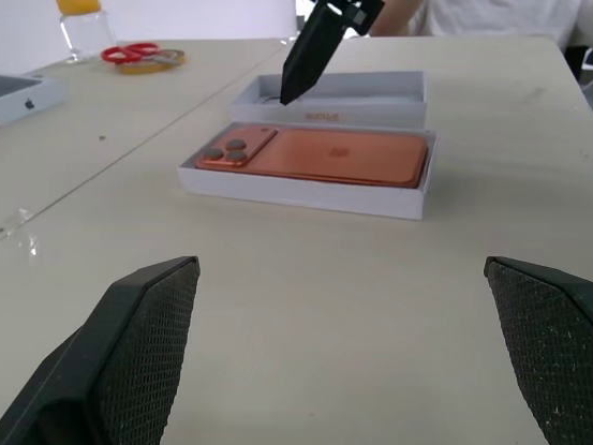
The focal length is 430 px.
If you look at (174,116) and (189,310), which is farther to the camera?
(174,116)

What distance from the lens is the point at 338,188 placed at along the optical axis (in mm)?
265

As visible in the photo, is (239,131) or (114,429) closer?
(114,429)

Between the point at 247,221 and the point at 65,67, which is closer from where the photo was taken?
the point at 247,221

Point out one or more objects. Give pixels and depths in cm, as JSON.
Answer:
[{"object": "shallow white box", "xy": [305, 193], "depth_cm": 27.7}]

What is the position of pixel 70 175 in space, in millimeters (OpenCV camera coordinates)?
(-186, -39, 355)

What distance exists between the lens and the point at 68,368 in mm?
60

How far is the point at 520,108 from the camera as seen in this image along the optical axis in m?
0.389

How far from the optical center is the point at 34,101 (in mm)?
504

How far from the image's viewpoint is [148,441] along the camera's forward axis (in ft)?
0.234

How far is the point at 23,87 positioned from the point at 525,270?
0.577m

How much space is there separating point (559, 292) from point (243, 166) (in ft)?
0.797

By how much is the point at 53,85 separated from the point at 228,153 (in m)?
0.353

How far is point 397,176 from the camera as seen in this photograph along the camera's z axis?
0.262 metres

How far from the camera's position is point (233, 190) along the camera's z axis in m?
0.296

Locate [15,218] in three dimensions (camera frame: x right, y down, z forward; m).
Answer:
(-0.198, -0.003, 0.303)

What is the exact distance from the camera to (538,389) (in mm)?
80

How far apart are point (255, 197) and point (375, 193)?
3.29 inches
